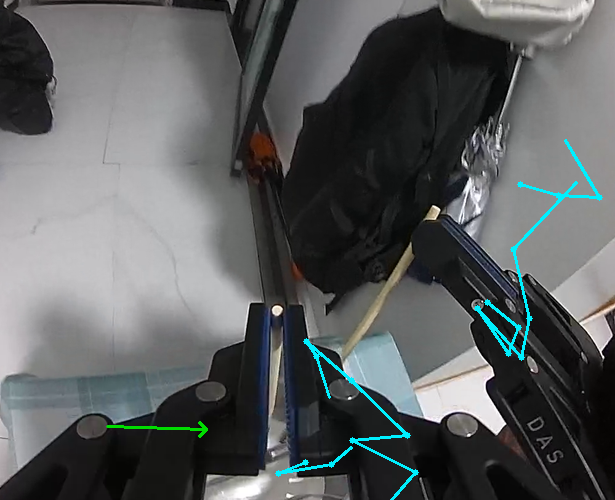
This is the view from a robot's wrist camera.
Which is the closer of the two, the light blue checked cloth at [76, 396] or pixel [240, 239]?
light blue checked cloth at [76, 396]
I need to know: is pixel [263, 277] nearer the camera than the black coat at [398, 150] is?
nope
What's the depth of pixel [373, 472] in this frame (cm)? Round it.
6
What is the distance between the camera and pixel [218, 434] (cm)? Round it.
7
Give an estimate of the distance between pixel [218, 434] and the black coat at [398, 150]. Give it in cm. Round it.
38
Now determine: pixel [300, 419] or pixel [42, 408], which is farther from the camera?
pixel [42, 408]
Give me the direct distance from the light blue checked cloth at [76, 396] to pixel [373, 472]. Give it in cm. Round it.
35
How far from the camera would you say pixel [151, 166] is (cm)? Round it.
105
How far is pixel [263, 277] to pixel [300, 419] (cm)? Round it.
89
